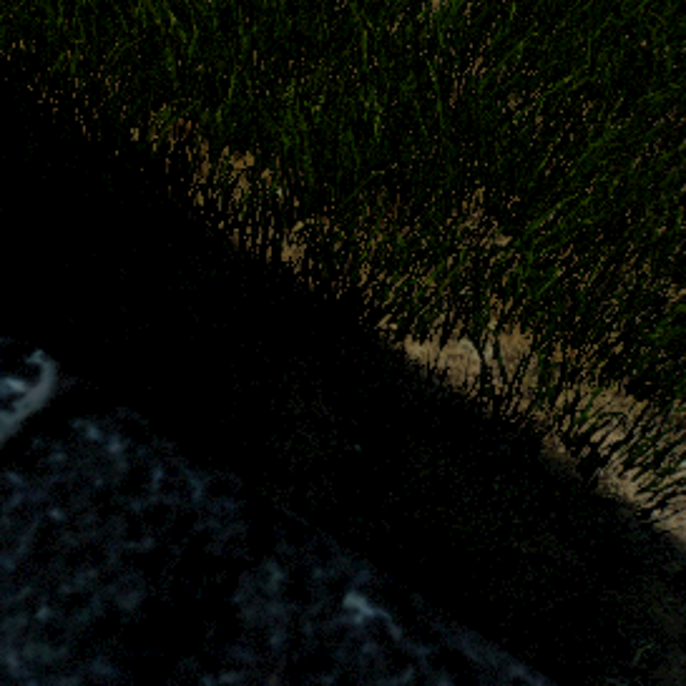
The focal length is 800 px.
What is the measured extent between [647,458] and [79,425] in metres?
2.13

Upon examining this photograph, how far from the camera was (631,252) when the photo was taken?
158 inches

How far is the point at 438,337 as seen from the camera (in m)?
3.58

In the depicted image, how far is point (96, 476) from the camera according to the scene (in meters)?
2.20

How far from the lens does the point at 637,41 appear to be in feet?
15.0

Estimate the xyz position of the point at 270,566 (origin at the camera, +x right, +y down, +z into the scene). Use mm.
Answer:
(-205, 598, 2154)

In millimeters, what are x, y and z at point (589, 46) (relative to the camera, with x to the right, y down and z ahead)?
(1246, -1533, 4272)

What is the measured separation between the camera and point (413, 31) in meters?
4.02

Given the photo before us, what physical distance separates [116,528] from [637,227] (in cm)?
288

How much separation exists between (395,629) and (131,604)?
0.69m

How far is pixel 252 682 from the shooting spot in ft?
6.50

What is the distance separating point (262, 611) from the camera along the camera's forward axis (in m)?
2.08

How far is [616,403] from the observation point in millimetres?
3560

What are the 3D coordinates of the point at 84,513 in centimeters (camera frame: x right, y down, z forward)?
(-71, 46, 213)

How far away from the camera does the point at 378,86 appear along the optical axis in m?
4.36
